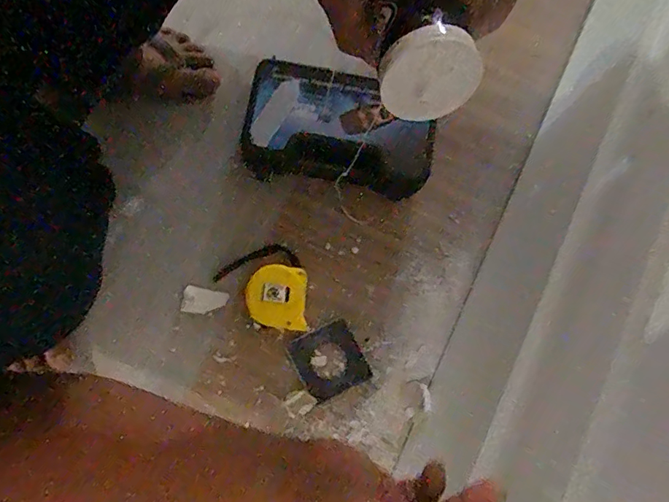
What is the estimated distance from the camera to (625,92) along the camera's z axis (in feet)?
2.04

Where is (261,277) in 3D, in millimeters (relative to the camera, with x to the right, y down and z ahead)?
(-91, 33, 560)

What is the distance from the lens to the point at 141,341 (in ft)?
1.79

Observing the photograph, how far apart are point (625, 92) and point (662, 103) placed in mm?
47

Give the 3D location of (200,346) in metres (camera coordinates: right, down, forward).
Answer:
(-0.171, 0.122, 0.565)

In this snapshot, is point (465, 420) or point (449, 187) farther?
point (449, 187)

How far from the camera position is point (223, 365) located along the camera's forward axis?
0.56 metres

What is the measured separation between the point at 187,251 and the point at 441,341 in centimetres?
35.3

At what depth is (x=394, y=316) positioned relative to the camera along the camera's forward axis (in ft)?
2.01

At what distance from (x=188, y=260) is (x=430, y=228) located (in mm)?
327

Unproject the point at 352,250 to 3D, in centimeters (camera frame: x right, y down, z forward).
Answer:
(2.4, 0.0, 61.9)

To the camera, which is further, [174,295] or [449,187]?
[449,187]

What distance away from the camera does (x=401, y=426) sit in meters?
0.56

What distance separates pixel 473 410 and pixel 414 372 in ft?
0.26

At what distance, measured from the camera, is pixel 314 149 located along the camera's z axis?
595 mm

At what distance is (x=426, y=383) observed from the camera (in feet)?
1.92

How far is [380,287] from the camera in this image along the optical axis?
61.8 centimetres

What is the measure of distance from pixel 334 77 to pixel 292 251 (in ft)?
0.77

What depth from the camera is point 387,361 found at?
0.60 meters

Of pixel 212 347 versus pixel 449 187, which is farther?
pixel 449 187

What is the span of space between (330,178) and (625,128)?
0.39 metres
